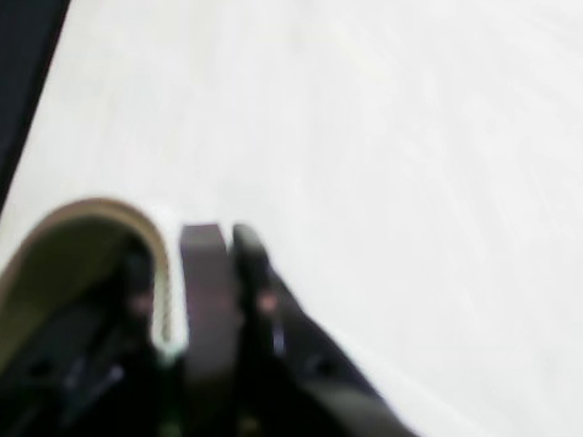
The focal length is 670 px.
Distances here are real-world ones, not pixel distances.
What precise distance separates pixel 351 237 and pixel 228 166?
5.3 cm

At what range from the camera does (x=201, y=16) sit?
0.838 feet

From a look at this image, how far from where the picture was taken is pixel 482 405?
0.254 meters

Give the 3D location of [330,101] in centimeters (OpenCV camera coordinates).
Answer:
(1.4, -4.5, 27.4)

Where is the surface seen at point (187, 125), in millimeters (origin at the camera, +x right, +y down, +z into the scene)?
(-37, -32, 234)

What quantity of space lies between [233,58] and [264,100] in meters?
0.019

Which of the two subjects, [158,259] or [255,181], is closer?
[158,259]

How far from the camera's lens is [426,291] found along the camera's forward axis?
0.856 feet

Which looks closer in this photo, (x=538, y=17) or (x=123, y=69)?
(x=123, y=69)

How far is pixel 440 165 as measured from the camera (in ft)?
0.951

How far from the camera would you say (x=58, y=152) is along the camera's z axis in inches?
8.03

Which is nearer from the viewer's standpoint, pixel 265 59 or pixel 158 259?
pixel 158 259

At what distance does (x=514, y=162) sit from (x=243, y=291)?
9.22 inches

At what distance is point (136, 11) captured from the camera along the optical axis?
0.791 feet

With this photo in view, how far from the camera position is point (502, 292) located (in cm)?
28.0

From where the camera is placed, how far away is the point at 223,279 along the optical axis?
0.350ft

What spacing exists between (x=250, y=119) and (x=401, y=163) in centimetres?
6.7

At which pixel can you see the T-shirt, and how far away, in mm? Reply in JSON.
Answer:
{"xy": [498, 156], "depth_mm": 309}
